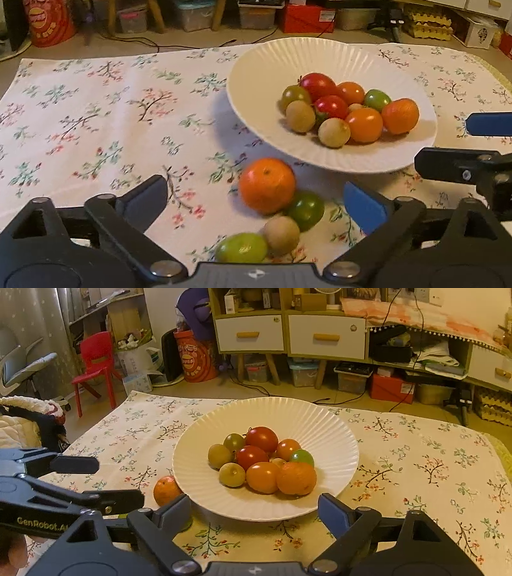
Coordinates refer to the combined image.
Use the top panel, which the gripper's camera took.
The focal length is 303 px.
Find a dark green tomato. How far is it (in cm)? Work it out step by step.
Position in the image: (307, 210)
Edge pixels: (294, 220), (318, 195)
Span in pixels = sqrt((318 - 294)**2 + (220 - 195)**2) = 35 px
True span ~ 2.5 cm
Depth = focal length * true span / span in pixels = 303 * 2.5 / 35 = 21.6 cm
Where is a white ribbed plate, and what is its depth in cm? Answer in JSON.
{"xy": [265, 94], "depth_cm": 30.1}
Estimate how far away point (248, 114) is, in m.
0.25
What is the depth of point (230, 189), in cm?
24.1
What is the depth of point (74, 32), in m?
1.16
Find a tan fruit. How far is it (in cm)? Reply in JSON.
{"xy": [282, 234], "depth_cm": 19.3}
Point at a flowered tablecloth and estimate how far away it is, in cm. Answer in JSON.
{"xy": [102, 126], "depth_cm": 28.3}
